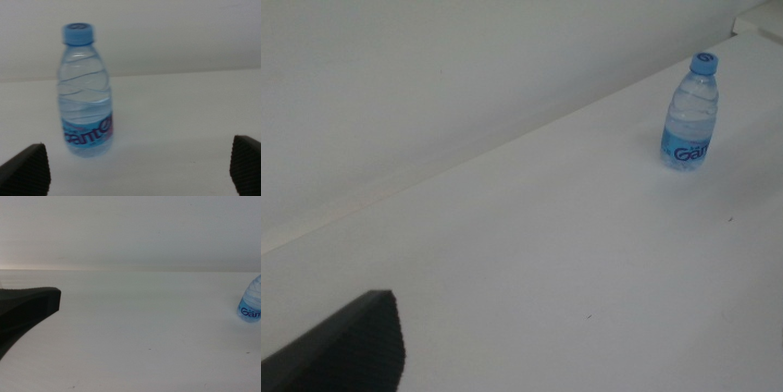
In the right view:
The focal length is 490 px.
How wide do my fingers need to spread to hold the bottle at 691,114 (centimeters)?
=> Roughly 6.2 cm
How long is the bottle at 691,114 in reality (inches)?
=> Roughly 6.1 in
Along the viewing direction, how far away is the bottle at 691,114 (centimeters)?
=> Roughly 62.4 cm
